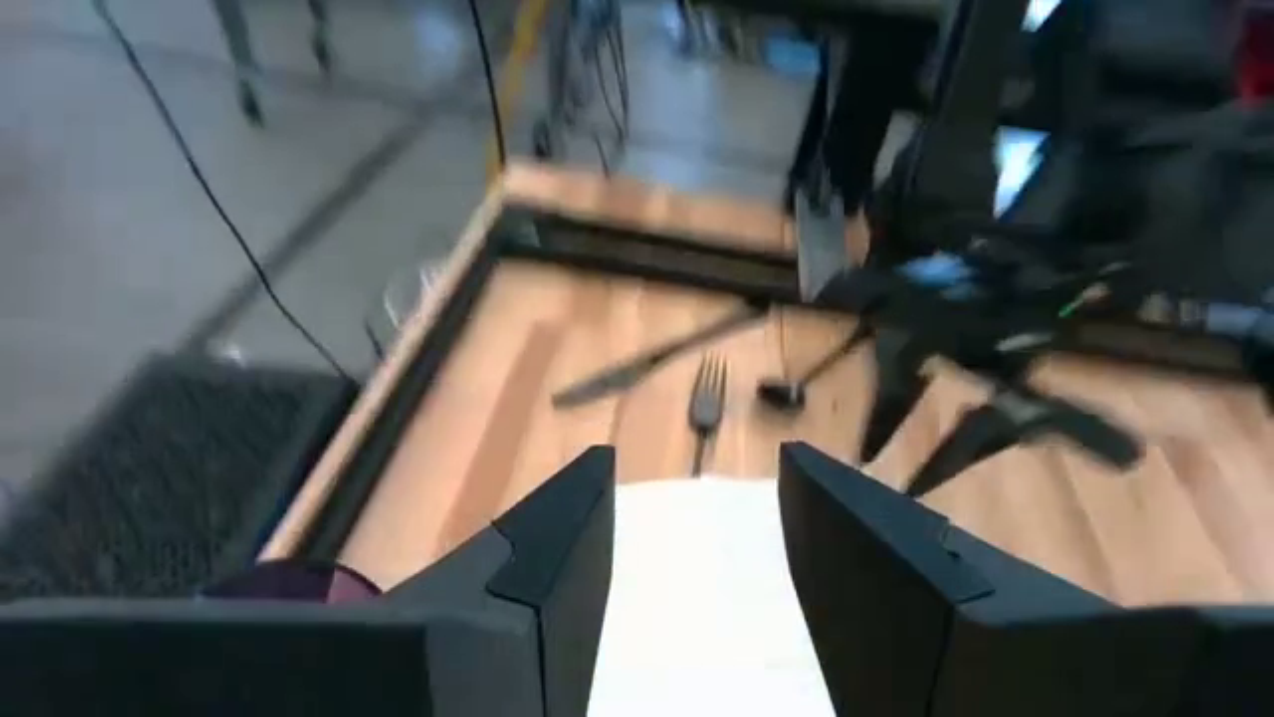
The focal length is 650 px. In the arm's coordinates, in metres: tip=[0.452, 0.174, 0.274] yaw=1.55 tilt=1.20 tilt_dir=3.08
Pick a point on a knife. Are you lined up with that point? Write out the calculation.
Knife: pixel (622, 377)
Where the gripper would land if it went straight down: below the picture
Gap right in the picture: about -0.003 m
Gap up in the picture: about 0.312 m
Picture right, in the arm's axes = (cos(yaw), sin(yaw)) = (cos(1.55), sin(1.55)) = (0.021, 1.000)
Picture up, in the arm's axes = (-sin(yaw), cos(yaw)) = (-1.000, 0.021)
Move = gap right * picture right + gap up * picture up = -0.003 * (0.021, 1.000) + 0.312 * (-1.000, 0.021) = (-0.312, 0.004) m
Target = tip + move = (0.452, 0.174) + (-0.312, 0.004) = (0.140, 0.178) m
Distance to move = sqrt((-0.312)^2 + 0.004^2) = 0.312 m
Lined up (within 0.02 m)? 0.312 >= 0.02, so no
